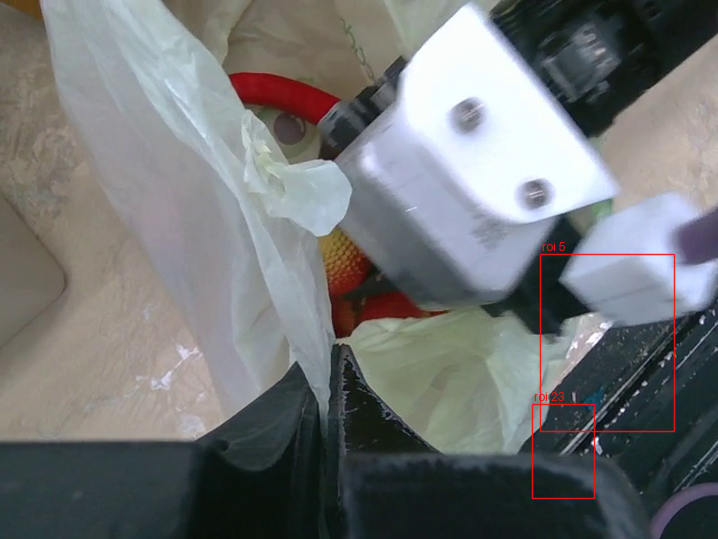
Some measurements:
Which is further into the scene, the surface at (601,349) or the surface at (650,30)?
the surface at (601,349)

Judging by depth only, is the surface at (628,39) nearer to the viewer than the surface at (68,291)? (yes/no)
yes

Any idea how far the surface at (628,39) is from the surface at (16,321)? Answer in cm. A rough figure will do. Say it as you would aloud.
thirty-six centimetres

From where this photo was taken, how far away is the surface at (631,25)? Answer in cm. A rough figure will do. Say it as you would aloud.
fifteen centimetres

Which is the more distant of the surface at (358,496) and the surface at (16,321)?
the surface at (16,321)

